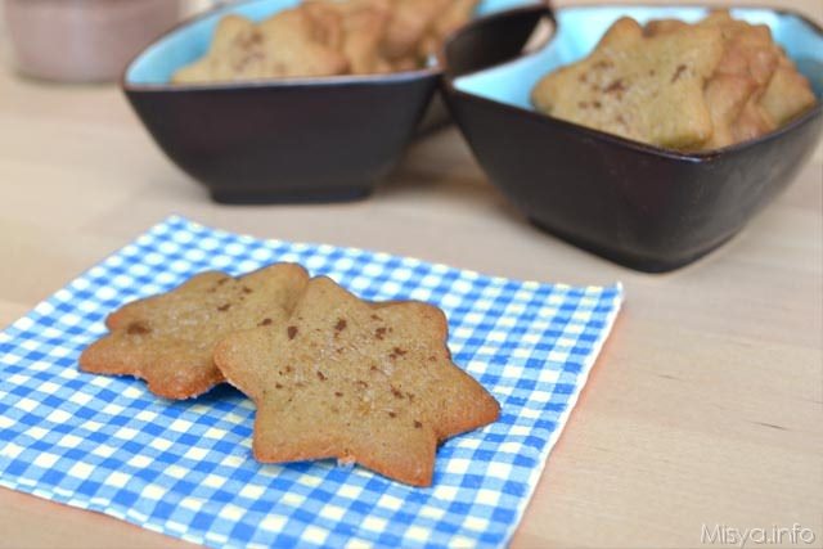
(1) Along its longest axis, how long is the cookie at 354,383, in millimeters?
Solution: It's 72 millimeters long.
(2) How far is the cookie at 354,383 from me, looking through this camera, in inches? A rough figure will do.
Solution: It's 16 inches away.
